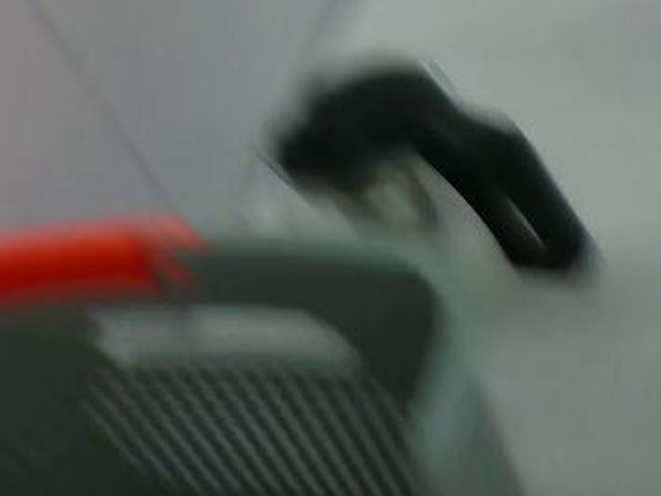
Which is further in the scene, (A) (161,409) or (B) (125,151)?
(B) (125,151)

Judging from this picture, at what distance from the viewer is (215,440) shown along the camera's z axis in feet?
1.568

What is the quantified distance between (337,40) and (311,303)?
0.399 m

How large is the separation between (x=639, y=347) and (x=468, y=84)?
224mm

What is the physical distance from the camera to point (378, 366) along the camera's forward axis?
0.396 m

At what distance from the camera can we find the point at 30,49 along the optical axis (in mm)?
544

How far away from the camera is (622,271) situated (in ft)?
1.713

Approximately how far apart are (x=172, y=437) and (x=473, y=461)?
0.191m

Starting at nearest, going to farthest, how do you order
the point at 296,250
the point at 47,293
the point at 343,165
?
the point at 296,250
the point at 47,293
the point at 343,165

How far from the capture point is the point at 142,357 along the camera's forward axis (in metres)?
0.442

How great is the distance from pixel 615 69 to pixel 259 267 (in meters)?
0.321

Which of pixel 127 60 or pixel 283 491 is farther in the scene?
pixel 127 60

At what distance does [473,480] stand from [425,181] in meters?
0.210

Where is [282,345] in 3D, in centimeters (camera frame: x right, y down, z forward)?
(-1.8, 3.6, 41.7)

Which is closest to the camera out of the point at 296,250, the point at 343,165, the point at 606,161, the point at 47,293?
the point at 296,250

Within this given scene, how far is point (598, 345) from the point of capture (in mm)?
499

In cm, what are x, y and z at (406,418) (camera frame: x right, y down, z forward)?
(2.8, 6.3, 41.6)

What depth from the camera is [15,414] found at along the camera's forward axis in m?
0.473

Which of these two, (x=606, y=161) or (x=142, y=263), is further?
(x=606, y=161)

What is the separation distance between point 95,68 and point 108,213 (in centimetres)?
7.4

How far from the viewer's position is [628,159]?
569 mm

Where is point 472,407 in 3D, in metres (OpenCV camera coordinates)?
(0.040, 0.045, 0.322)

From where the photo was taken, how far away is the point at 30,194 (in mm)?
539
